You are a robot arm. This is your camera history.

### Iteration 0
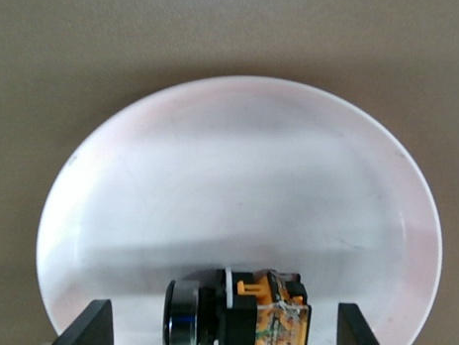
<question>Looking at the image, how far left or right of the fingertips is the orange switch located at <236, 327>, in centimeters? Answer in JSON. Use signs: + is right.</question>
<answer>{"right_cm": 0.3}</answer>

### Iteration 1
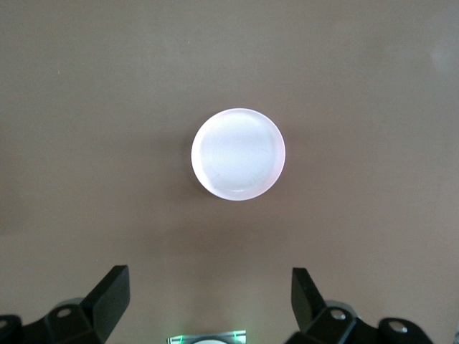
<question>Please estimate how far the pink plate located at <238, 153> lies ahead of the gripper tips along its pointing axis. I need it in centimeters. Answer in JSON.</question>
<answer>{"estimate_cm": 40.6}</answer>
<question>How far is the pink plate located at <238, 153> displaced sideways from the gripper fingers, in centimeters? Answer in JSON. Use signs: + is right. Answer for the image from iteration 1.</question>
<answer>{"right_cm": 2.9}</answer>
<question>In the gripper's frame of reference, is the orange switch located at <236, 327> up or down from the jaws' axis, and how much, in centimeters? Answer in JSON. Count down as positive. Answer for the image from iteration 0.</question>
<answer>{"down_cm": 1.0}</answer>
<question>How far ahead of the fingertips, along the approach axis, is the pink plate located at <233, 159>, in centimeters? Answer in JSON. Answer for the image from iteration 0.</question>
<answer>{"estimate_cm": 2.0}</answer>
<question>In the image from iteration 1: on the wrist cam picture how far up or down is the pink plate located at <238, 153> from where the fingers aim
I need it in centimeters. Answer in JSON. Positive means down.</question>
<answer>{"down_cm": -5.2}</answer>
